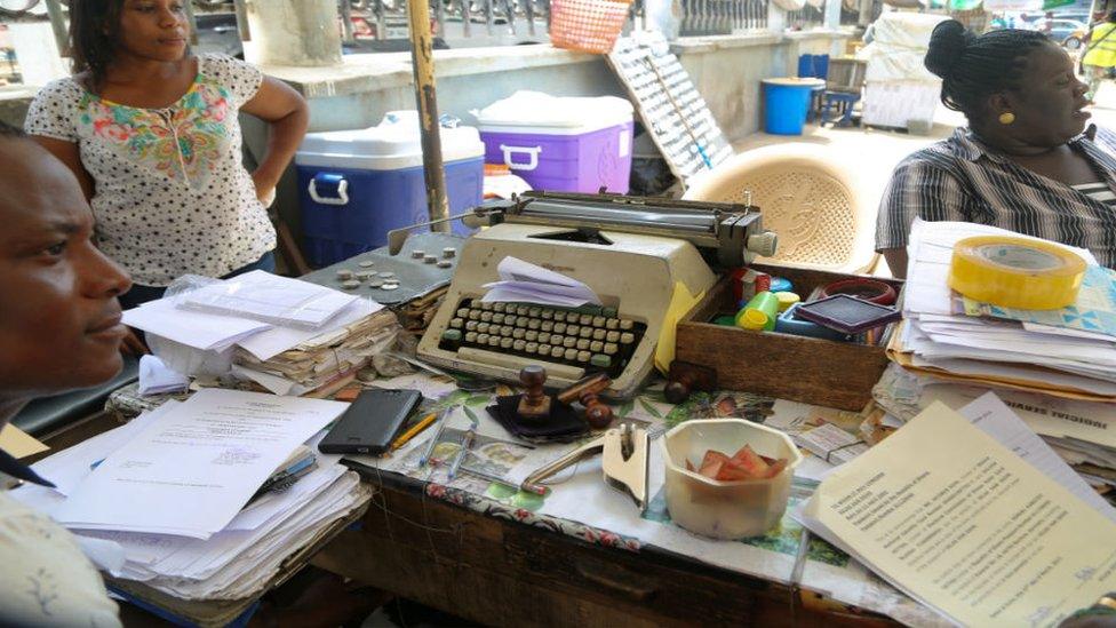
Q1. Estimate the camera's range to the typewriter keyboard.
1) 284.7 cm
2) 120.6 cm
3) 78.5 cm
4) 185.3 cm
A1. 2

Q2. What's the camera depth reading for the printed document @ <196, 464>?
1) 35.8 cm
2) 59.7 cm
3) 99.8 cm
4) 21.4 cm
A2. 3

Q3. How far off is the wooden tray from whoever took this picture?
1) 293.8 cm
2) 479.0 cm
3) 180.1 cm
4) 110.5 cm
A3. 4

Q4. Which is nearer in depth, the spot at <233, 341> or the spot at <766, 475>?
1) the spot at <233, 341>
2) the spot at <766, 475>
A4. 2

